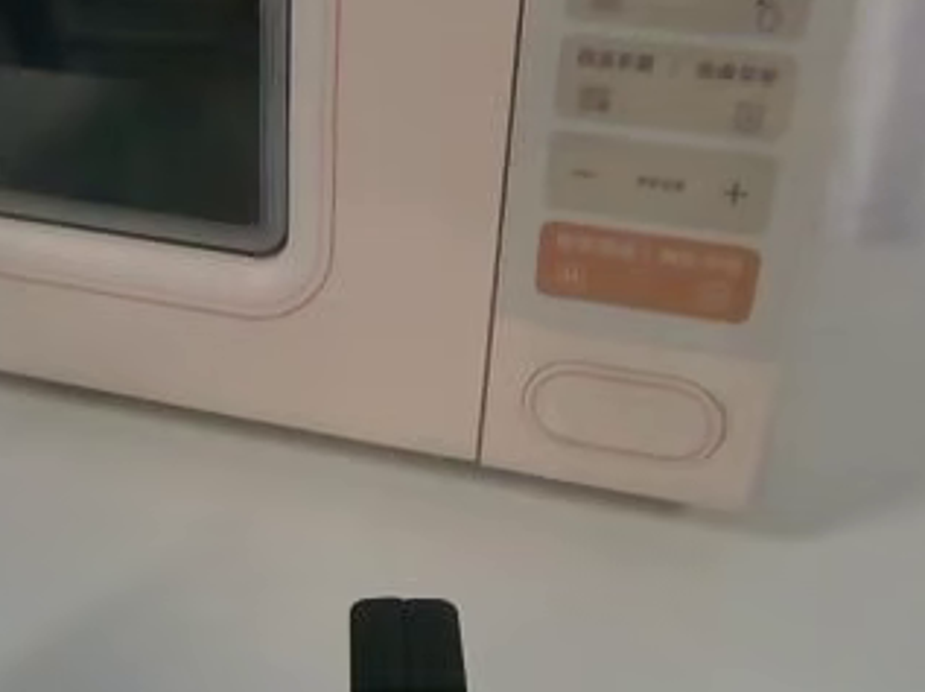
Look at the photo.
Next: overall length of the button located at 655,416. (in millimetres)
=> 54 mm.
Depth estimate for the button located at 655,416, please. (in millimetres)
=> 325 mm.
